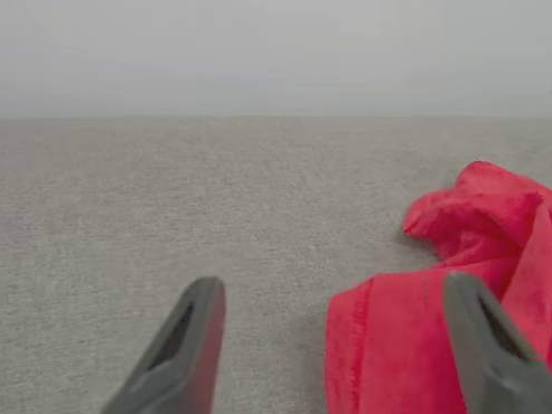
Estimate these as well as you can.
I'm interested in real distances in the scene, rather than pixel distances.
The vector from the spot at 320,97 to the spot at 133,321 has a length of 421 millimetres.
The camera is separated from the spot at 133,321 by 262 millimetres.
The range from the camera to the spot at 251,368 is 244 millimetres.
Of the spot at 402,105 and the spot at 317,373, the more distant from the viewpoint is the spot at 402,105.
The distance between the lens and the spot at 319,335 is 258 millimetres.
